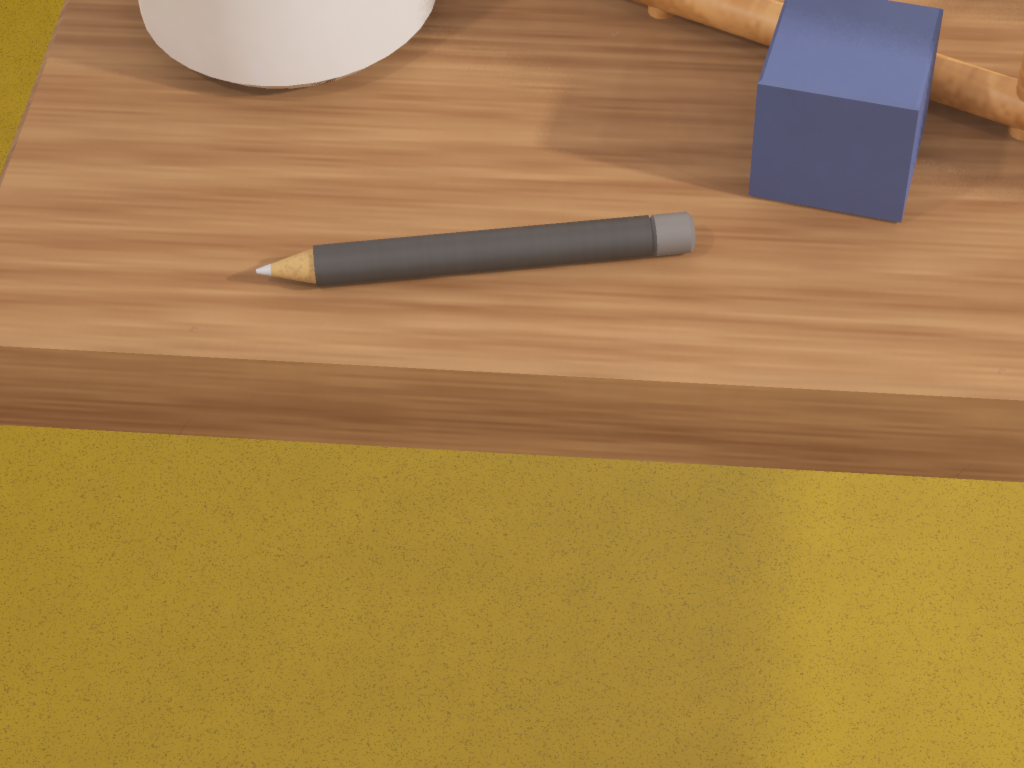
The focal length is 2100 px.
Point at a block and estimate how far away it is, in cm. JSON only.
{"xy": [844, 104], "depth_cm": 43.0}
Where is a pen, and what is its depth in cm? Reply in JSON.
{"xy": [489, 250], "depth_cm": 43.8}
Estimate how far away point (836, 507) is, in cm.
144.6
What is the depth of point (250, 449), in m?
1.494
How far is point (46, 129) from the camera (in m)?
0.478
